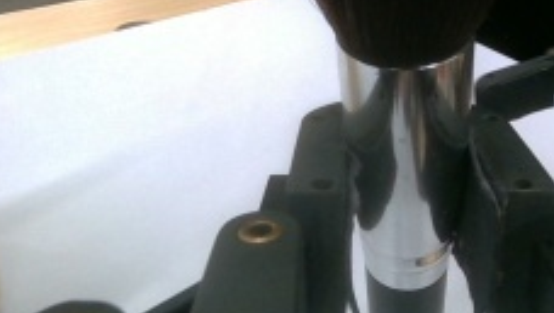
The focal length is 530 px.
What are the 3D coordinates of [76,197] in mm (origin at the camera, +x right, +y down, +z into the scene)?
(-101, 21, 291)

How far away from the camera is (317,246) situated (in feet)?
0.257

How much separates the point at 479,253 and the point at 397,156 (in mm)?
20

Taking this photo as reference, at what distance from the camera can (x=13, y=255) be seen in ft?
0.852

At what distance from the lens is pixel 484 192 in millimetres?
77

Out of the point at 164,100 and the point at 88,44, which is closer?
the point at 164,100

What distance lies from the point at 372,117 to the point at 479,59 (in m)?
0.452

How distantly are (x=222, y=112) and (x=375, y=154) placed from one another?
28.8 centimetres

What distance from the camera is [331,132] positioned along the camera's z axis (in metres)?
0.095

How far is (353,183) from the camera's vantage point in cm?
8.9

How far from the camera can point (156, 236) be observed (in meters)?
0.277

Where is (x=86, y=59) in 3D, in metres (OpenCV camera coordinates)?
(-0.133, -0.070, 0.391)

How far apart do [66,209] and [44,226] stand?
0.044 ft

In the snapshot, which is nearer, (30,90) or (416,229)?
(416,229)

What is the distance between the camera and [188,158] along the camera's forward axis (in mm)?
324

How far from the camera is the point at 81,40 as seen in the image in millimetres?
411

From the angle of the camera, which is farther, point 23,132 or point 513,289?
point 23,132

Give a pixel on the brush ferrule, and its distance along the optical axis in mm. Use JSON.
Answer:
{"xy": [406, 151], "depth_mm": 80}
